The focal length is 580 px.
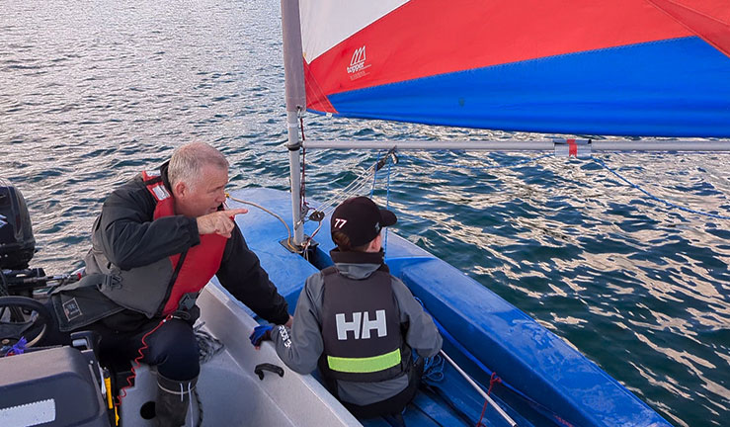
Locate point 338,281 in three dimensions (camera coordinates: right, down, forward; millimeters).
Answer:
(-91, 230, 1961)

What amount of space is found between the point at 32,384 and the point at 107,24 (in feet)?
61.4

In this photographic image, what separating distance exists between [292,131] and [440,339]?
1246mm

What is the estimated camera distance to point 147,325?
7.29 ft

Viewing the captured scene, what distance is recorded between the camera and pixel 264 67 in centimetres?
1244

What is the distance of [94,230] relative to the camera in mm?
2105

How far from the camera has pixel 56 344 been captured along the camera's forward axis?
2082 millimetres

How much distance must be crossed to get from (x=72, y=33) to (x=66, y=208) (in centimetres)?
1215

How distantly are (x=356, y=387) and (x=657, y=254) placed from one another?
337cm

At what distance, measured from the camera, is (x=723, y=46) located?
1.68m

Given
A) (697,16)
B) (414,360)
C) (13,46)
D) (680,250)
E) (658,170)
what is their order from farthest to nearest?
(13,46)
(658,170)
(680,250)
(414,360)
(697,16)

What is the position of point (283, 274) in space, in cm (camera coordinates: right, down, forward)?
(-42, 31, 298)

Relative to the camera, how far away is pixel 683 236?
4.75m

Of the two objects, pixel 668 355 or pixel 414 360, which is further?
pixel 668 355

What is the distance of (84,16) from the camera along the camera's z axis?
752 inches

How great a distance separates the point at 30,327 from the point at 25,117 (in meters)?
7.96

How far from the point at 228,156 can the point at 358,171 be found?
1.81m

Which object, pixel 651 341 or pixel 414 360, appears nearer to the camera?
pixel 414 360

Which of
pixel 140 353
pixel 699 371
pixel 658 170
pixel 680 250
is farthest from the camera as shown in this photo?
pixel 658 170

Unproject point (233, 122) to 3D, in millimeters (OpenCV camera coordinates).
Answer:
(-1995, -1388, 8766)

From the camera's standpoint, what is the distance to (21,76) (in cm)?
1105

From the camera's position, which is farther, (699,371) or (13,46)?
(13,46)

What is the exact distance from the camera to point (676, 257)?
4457mm
